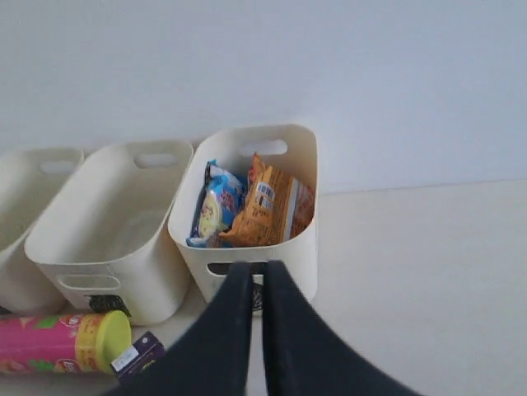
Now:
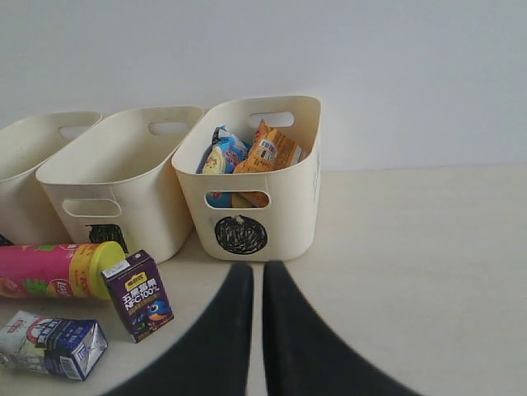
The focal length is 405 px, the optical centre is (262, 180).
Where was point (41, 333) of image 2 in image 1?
out of view
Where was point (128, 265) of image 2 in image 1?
[136, 353]
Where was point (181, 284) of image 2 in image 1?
hidden
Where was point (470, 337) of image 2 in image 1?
out of view
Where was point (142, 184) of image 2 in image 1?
[140, 258]
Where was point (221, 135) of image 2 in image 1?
[213, 173]
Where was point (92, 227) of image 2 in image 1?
[91, 297]
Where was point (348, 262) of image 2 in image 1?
[356, 311]
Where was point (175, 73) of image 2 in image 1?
[158, 108]
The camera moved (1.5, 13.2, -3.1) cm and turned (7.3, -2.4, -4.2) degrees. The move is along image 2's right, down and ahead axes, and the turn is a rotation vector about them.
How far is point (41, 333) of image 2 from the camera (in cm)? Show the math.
Match in image 1: out of view, so can't triangulate
Depth: about 42.0 cm
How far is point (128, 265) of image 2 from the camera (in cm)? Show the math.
Match in image 1: (136, 353)
Lens distortion: small
With the camera's turn undone = (136, 353) rotated by (-7.3, 2.4, 4.2) degrees = (132, 405)
Shift in y = 405 - 265 = 140 px
Pixels from centre = 405 - 180 = 225 px
Depth = (focal length * move down - pixels from centre * move ahead) / shift = (405 * 13.2 - 225 * (-3.1)) / 140 = (5346 - (-697.5)) / 140 = 6043.5 / 140 = 43.2 cm
